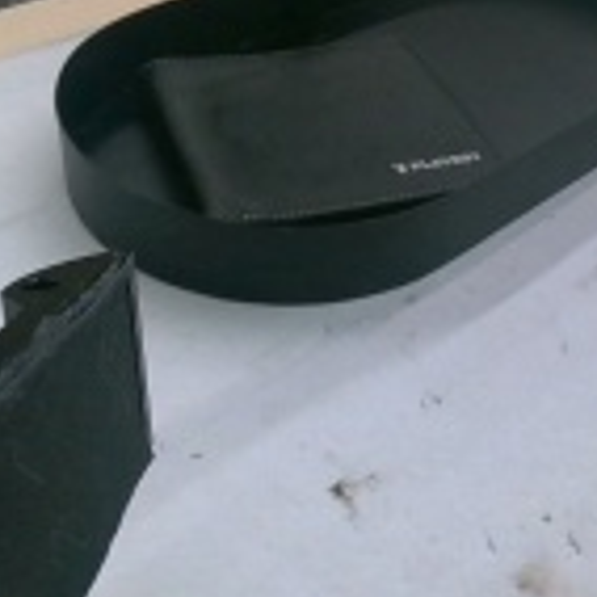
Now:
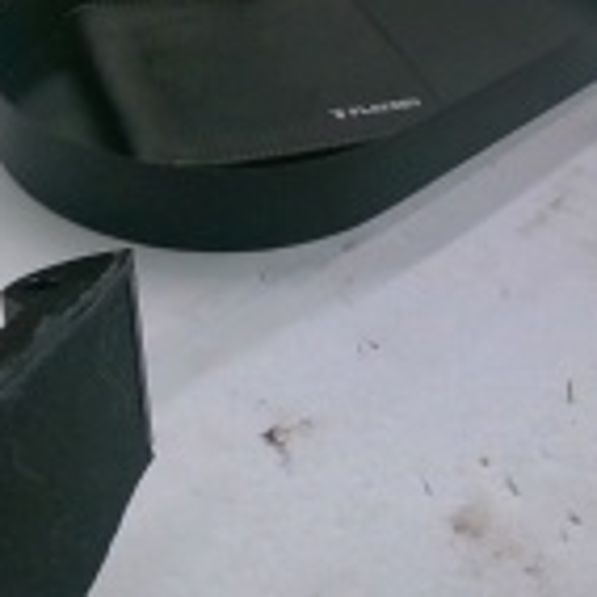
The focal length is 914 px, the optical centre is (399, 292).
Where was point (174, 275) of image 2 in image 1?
[243, 327]
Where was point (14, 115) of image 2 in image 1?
[89, 168]
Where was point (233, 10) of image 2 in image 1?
[297, 65]
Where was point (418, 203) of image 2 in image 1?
[477, 257]
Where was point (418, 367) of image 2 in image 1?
[480, 423]
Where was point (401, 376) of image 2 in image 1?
[464, 431]
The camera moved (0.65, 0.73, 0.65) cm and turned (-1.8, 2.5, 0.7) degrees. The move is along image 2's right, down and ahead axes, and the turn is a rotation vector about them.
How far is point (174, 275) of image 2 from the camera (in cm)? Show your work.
In image 1: (243, 327)
Lens distortion: small
With the camera's turn undone = (243, 327) rotated by (1.8, -2.5, -0.7) degrees = (202, 301)
Disparity in x = 202 - 174 = 28 px
Pixels from centre = 202 - 399 = -197 px
Depth = (focal length * move right - pixels from centre * move ahead) / disparity = (914 * 0.65 - (-197) * 0.65) / 28 = (594.1 - (-128.05)) / 28 = 722.15 / 28 = 25.8 cm
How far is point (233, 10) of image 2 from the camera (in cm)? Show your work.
In image 1: (297, 65)
Lens distortion: small
With the camera's turn undone = (297, 65) rotated by (1.8, -2.5, -0.7) degrees = (252, 34)
Disparity in y = 34 - 10 = 24 px
Pixels from centre = 34 - 292 = -258 px
Depth = (focal length * move down - pixels from centre * move ahead) / disparity = (914 * 0.73 - (-258) * 0.65) / 24 = (667.22 - (-167.7)) / 24 = 834.92 / 24 = 34.8 cm
